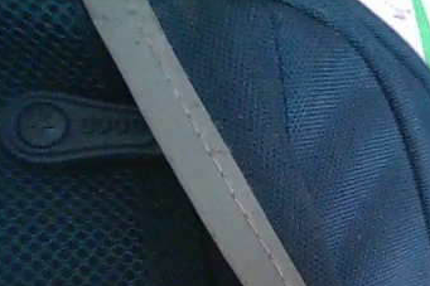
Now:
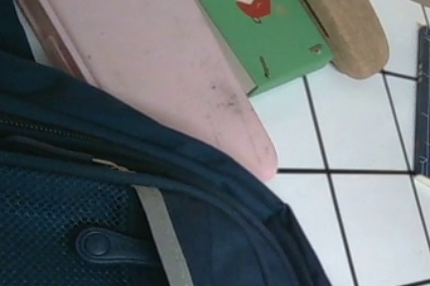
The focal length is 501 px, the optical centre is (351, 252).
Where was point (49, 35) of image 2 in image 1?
hidden
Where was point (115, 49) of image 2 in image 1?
hidden
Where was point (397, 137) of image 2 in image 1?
out of view
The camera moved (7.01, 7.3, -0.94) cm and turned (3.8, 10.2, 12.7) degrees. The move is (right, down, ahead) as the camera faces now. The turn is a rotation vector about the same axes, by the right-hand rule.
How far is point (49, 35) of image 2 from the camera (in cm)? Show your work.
In image 1: hidden, so can't triangulate
Estimated depth ≈ 25.2 cm
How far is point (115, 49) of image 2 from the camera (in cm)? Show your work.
In image 1: hidden, so can't triangulate
Estimated depth ≈ 26.4 cm
